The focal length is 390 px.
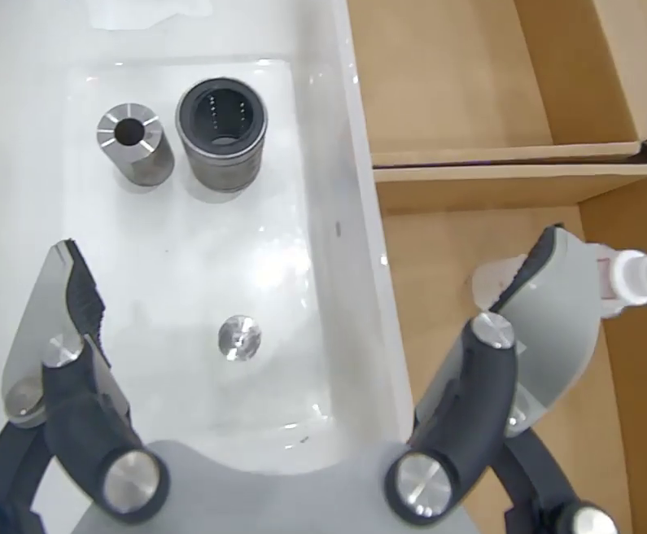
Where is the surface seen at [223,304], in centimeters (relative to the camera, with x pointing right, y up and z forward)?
(-7.0, -2.6, 26.7)

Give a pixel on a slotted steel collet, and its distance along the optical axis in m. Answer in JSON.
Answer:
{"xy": [133, 142], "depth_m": 0.228}

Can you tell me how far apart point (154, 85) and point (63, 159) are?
0.278 feet

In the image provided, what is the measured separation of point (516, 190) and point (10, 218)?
1.059 ft

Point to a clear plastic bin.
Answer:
[349, 70]

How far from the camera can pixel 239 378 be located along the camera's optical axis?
0.266 m

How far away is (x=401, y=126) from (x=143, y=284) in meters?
0.226

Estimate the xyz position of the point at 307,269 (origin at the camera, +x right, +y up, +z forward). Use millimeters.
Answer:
(-14, -2, 281)

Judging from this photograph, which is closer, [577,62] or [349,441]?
[349,441]

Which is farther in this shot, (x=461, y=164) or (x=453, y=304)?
(x=453, y=304)

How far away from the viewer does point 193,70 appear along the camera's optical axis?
0.277m

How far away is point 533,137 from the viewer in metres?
0.323

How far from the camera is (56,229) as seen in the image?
249 mm

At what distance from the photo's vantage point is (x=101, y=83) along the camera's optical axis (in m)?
0.263

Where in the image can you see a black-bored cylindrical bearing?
(219, 135)

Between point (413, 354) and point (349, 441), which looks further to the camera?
point (413, 354)

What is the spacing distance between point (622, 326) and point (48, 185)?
43.2 centimetres

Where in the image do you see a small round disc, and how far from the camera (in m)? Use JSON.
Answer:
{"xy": [238, 340], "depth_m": 0.262}

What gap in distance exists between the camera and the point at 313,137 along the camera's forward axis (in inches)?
10.79

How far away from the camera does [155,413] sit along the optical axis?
253 millimetres

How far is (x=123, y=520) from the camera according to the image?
5.6 cm
